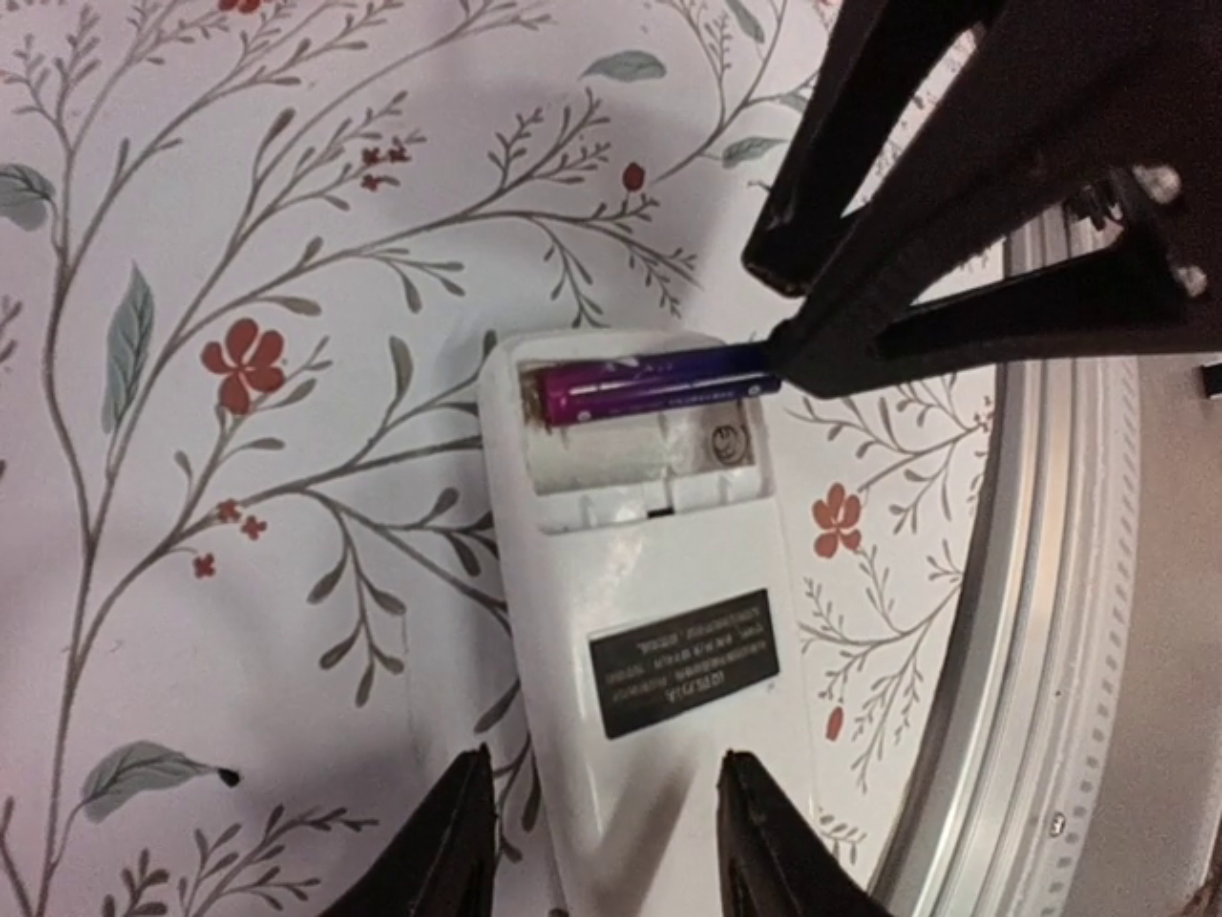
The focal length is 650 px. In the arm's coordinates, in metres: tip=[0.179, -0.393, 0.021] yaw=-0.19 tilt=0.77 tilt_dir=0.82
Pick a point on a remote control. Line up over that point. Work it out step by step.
Remote control: at (650, 631)
Where the gripper would land: (604, 777)
Gap right in the image: about 0.008 m
Gap up in the image: about 0.024 m
Image right, in the arm's axes = (cos(yaw), sin(yaw)) = (cos(-0.19), sin(-0.19)) = (0.982, -0.189)
Image up, in the arm's axes = (-sin(yaw), cos(yaw)) = (0.189, 0.982)
Move = gap right * image right + gap up * image up = 0.008 * (0.982, -0.189) + 0.024 * (0.189, 0.982) = (0.012, 0.022) m
New position = tip + move = (0.179, -0.393) + (0.012, 0.022) = (0.191, -0.371) m
Distance to move = sqrt(0.012^2 + 0.022^2) = 0.025 m
Already lined up (within 0.02 m)? 0.025 >= 0.02, so no
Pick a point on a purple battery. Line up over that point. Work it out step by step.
Purple battery: at (650, 388)
Where the gripper would land: (604, 777)
Gap right in the image: about 0.009 m
Gap up in the image: about 0.064 m
Image right, in the arm's axes = (cos(yaw), sin(yaw)) = (cos(-0.19), sin(-0.19)) = (0.982, -0.189)
Image up, in the arm's axes = (-sin(yaw), cos(yaw)) = (0.189, 0.982)
Move = gap right * image right + gap up * image up = 0.009 * (0.982, -0.189) + 0.064 * (0.189, 0.982) = (0.021, 0.061) m
New position = tip + move = (0.179, -0.393) + (0.021, 0.061) = (0.200, -0.332) m
Distance to move = sqrt(0.021^2 + 0.061^2) = 0.065 m
Already lined up (within 0.02 m)? 0.065 >= 0.02, so no
